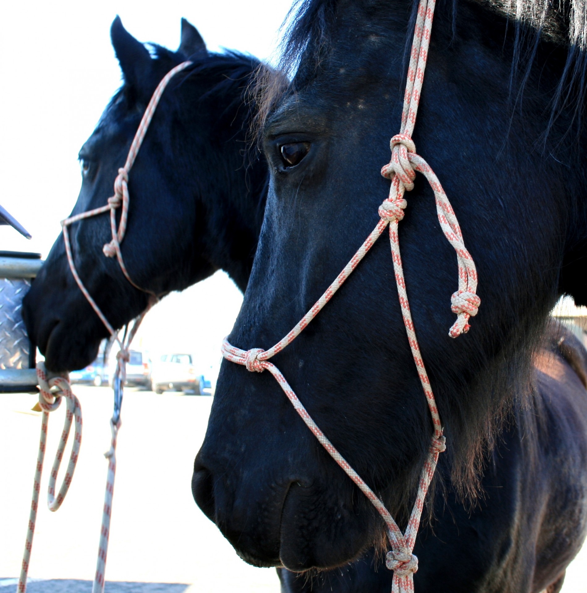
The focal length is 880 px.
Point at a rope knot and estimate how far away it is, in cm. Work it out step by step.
Position in the image: (401, 161)
Edges: (400, 134), (404, 188)
Size in pixels = √((404 - 400)² + (188 - 134)²) = 54 px
Physical size ≈ 6.6 cm
Distance = focal length × physical size / size in pixels = 880 × 6.6 / 54 = 107.6 cm
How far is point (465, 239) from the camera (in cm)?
104.9
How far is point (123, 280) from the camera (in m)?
1.687
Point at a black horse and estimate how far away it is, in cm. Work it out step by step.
Position in the image: (165, 195)
Edges: (67, 368), (231, 52)
Size in pixels = √((231 - 67)² + (368 - 52)²) = 356 px
Physical size ≈ 67.6 cm
Distance = focal length × physical size / size in pixels = 880 × 67.6 / 356 = 167.1 cm
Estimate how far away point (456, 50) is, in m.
1.082
